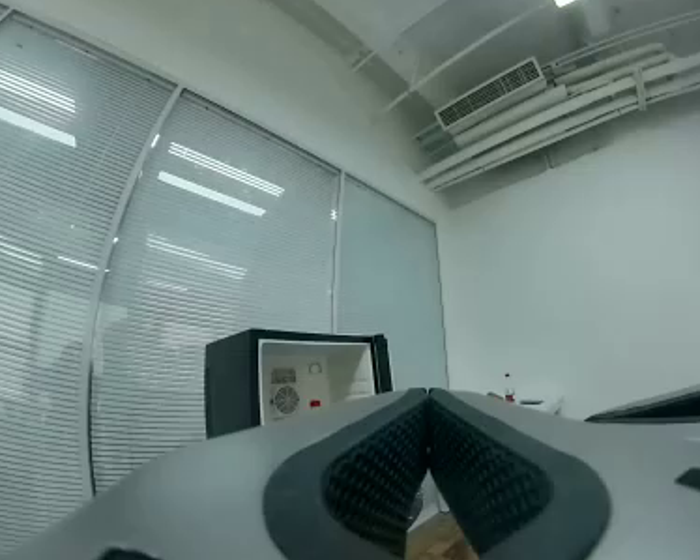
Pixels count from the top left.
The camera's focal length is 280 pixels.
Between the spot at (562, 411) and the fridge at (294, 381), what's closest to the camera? fridge at (294, 381)
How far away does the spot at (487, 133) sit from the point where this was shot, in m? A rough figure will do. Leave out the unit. 1.92
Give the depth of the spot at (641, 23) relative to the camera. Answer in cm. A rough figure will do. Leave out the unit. 88
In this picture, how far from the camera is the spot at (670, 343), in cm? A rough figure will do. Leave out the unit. 109
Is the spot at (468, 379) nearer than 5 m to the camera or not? Yes.
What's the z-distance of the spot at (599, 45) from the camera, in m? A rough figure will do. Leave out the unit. 1.12
